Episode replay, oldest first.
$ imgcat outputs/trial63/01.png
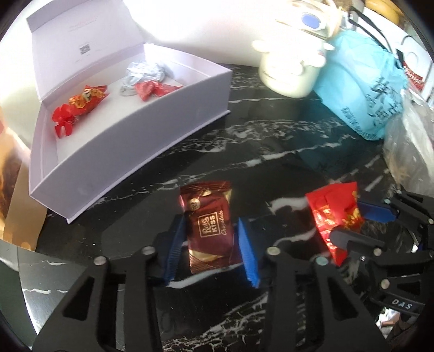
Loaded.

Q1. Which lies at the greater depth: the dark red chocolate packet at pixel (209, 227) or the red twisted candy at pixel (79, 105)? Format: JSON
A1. {"estimate": "red twisted candy"}

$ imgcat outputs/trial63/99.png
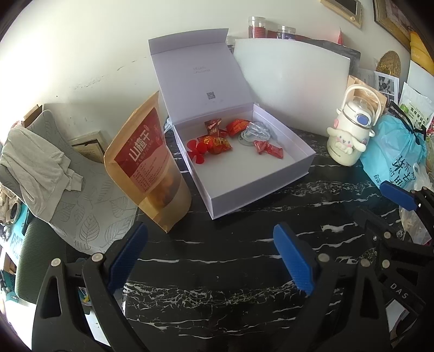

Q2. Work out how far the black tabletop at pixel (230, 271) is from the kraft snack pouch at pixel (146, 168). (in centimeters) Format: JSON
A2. {"estimate_cm": 18.0}

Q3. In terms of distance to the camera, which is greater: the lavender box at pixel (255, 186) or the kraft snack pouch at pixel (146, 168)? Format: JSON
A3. {"estimate": "lavender box"}

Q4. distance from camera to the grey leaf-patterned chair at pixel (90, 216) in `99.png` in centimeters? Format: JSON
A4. {"estimate_cm": 56.7}

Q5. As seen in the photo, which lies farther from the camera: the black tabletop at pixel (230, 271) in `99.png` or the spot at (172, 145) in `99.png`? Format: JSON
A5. {"estimate": "spot at (172, 145) in `99.png`"}

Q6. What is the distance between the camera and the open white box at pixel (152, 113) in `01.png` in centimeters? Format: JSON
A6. {"estimate_cm": 12.1}

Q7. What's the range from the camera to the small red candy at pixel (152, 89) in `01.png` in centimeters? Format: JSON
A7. {"estimate_cm": 20.0}

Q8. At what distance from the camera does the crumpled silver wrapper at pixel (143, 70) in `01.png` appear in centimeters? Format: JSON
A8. {"estimate_cm": 20.8}

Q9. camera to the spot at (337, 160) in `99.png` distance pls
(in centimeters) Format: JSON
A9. {"estimate_cm": 31.4}

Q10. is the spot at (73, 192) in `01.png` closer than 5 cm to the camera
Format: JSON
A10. {"estimate": false}

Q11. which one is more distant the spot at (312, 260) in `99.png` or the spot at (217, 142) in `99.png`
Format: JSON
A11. {"estimate": "spot at (217, 142) in `99.png`"}

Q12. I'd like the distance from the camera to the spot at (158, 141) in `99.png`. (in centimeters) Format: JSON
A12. {"estimate_cm": 20.4}

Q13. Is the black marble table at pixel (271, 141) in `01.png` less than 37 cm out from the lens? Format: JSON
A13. {"estimate": true}

